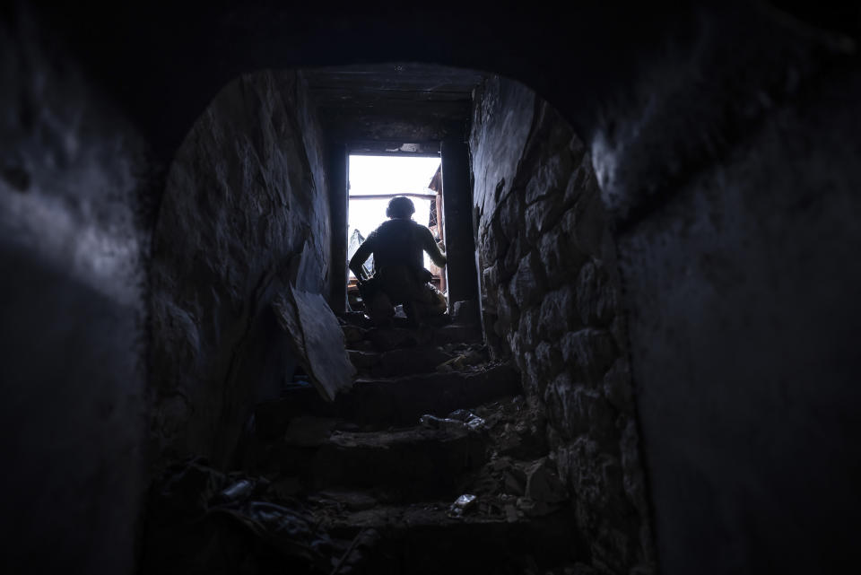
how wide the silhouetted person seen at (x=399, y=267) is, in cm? 66.2
